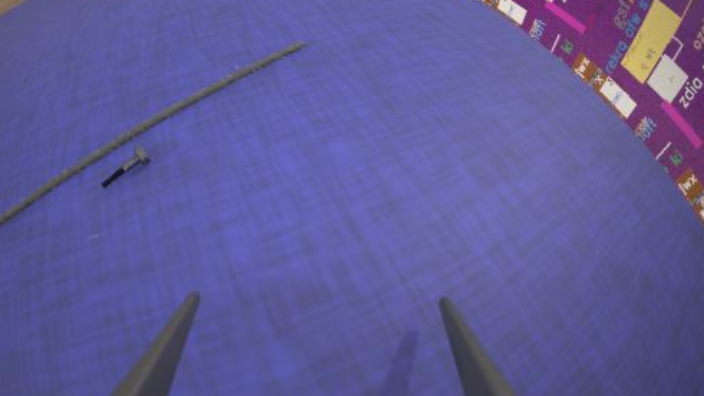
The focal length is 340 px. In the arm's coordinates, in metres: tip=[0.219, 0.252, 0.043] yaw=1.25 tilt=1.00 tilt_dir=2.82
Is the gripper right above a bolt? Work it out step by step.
Bolt: at (129, 165)
Where the gripper would land if it went straight down: (319, 310)
Error right in the image ≈ -0.088 m
Error up in the image ≈ 0.057 m
Image right, in the arm's axes = (cos(yaw), sin(yaw)) = (cos(1.25), sin(1.25)) = (0.315, 0.949)
Image up, in the arm's axes = (-sin(yaw), cos(yaw)) = (-0.949, 0.315)
Move = error right × image right + error up × image up = -0.088 × (0.315, 0.949) + 0.057 × (-0.949, 0.315) = (-0.082, -0.066) m
Target = tip + move = (0.219, 0.252) + (-0.082, -0.066) = (0.137, 0.186) m
Distance to move = √((-0.082)² + (-0.066)²) = 0.105 m
Lined up (within 0.02 m)? 0.105 ≥ 0.02, so no
